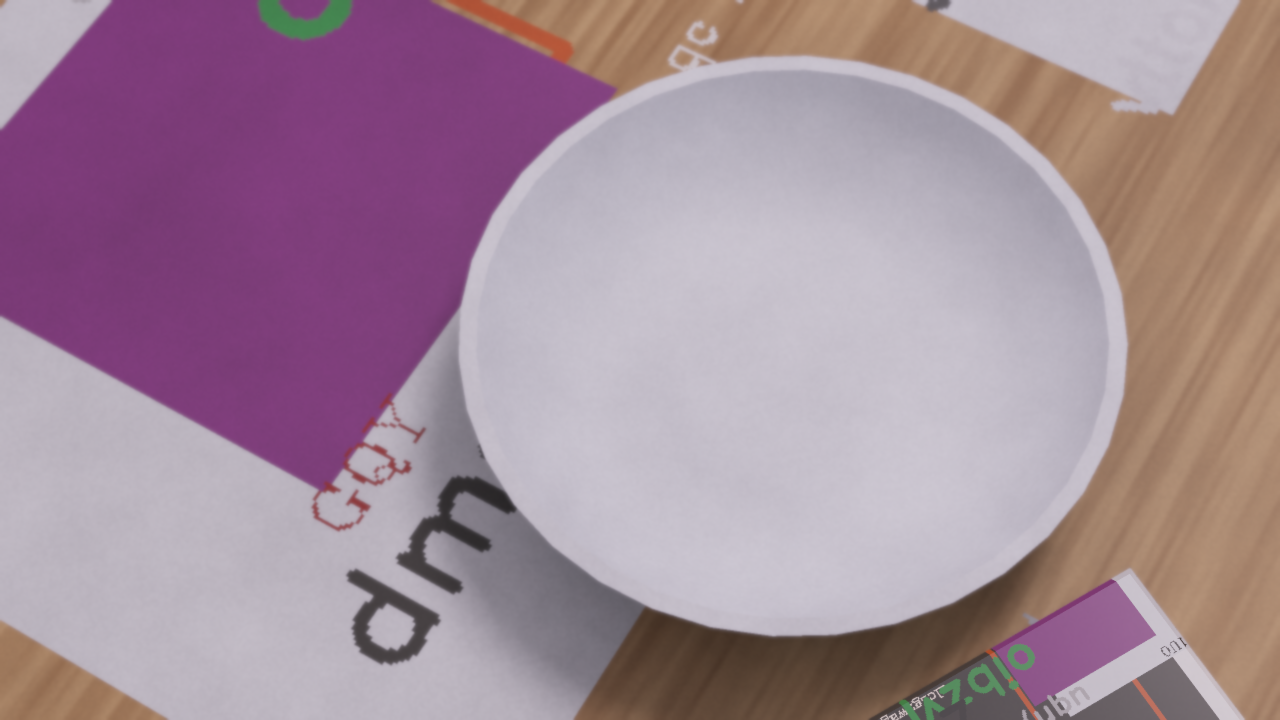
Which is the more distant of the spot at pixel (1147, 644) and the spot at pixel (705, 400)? Of the pair the spot at pixel (1147, 644) and the spot at pixel (705, 400), the one farther out is the spot at pixel (705, 400).
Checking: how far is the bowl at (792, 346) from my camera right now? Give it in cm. Measured from the camera, the bowl at (792, 346) is 42.1 cm away.
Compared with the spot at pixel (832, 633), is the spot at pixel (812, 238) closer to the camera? No
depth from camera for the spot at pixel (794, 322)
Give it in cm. Along the camera's viewing axis, the spot at pixel (794, 322) is 42.3 cm out.
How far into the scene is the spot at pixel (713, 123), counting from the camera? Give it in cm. In this image, the depth of the spot at pixel (713, 123) is roughly 43.2 cm.
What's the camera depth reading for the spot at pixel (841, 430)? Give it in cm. The spot at pixel (841, 430) sits 41.2 cm from the camera.
